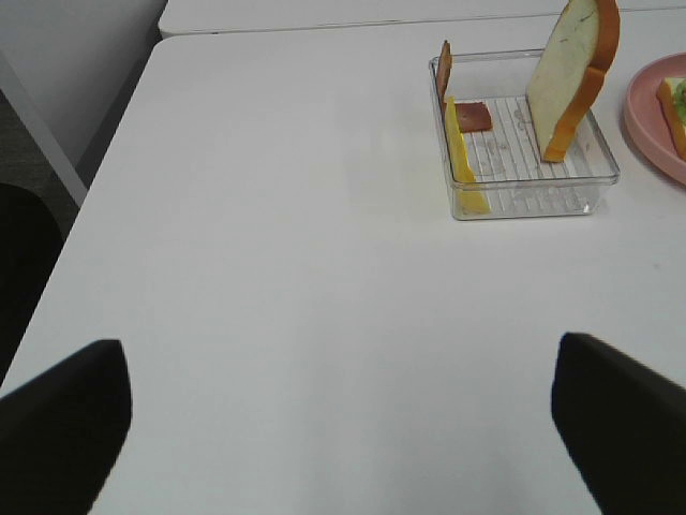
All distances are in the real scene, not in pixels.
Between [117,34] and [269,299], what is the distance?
46.4 cm

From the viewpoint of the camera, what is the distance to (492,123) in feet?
1.794

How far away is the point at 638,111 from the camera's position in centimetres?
52.9

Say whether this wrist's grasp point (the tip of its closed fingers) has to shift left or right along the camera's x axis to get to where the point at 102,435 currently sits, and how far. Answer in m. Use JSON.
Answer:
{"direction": "left", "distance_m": 0.048}

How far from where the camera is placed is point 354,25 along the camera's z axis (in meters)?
0.687

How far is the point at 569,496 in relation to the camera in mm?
316

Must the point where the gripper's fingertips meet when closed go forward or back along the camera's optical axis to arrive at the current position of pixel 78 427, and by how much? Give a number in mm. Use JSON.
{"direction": "back", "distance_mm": 22}

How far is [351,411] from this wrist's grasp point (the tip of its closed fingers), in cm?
25.3

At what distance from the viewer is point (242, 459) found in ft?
1.121

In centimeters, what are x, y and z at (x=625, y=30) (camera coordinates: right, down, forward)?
(34.1, -24.4, 64.0)

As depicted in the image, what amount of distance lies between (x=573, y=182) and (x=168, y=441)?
14.07 inches

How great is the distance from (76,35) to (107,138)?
0.129 meters

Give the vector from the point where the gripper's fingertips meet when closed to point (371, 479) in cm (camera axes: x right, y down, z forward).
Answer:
(1.9, 11.9, 20.8)

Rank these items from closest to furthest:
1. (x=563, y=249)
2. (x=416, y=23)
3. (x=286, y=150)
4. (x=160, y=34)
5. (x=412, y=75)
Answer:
1. (x=563, y=249)
2. (x=286, y=150)
3. (x=412, y=75)
4. (x=416, y=23)
5. (x=160, y=34)

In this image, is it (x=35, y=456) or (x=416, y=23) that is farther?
(x=416, y=23)

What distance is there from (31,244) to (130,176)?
0.367m

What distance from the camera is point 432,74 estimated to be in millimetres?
530

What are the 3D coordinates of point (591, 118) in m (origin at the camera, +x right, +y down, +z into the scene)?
(0.220, -0.101, 0.469)

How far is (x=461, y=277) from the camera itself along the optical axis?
42.5cm

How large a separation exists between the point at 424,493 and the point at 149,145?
423mm

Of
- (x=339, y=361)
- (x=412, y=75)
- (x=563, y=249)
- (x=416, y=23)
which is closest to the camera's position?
(x=339, y=361)

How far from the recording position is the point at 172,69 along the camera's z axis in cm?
64.7

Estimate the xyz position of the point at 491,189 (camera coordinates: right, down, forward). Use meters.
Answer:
(0.122, -0.036, 0.431)

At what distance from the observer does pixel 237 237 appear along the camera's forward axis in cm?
46.6

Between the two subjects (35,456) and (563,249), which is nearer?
(35,456)

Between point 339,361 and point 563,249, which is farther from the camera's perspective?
point 563,249

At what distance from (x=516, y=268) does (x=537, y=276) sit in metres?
0.017
